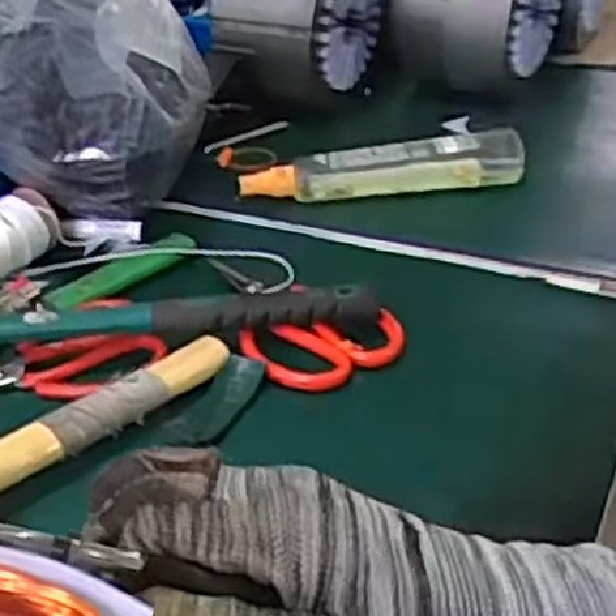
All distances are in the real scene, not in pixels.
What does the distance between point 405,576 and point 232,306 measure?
1.097 ft

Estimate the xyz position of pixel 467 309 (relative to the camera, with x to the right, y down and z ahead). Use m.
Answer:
(0.099, 0.002, 0.634)

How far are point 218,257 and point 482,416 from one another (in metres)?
0.219

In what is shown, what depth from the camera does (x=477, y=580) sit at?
275 millimetres

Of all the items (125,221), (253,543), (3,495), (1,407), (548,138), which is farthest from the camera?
(548,138)

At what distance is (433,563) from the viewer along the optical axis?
27.2 centimetres

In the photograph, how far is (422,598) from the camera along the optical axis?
0.263 metres

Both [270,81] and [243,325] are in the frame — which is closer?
[243,325]

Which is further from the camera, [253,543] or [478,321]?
[478,321]

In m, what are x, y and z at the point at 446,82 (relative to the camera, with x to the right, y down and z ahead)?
(0.127, -0.210, 0.946)

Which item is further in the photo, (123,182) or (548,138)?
(548,138)

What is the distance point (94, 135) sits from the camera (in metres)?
0.659

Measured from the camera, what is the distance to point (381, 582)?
0.260m

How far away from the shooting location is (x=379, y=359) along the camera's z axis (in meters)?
0.581

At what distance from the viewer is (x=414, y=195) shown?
761 mm

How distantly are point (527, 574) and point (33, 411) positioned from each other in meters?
0.349

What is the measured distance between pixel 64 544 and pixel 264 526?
0.054 meters

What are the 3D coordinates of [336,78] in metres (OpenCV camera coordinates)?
(0.023, -0.204, 0.891)

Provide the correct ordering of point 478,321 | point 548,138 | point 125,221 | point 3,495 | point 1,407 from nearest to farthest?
1. point 3,495
2. point 1,407
3. point 478,321
4. point 125,221
5. point 548,138

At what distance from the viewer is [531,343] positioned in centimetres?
61.5

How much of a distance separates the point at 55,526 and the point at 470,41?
2.021 feet

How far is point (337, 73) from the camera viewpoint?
2.909 feet
